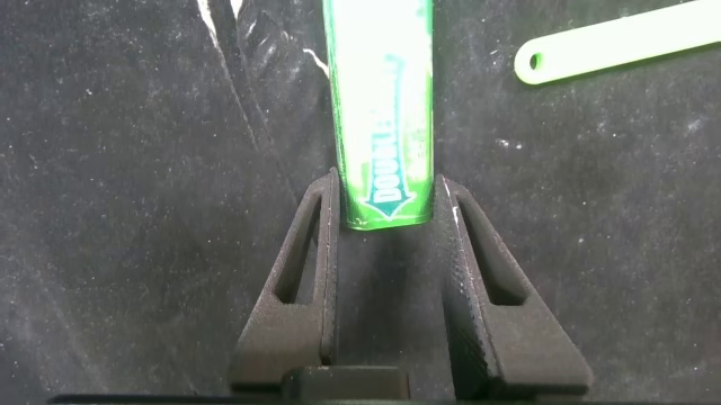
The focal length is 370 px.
The camera's distance to pixel <683, 280> is greater than its distance to the green gum pack at <379, 113> by 54 millimeters.
Of pixel <410, 314> and pixel <240, 93>, the shallower in depth is pixel <240, 93>.
The actual distance between the green gum pack at <379, 113> and pixel <240, 93> is close to 45 millimeters.
Of pixel <290, 322> and pixel <549, 109>, the more remote from the camera is pixel <549, 109>.
Measured from the camera, pixel <667, 122> is 137 millimeters away.
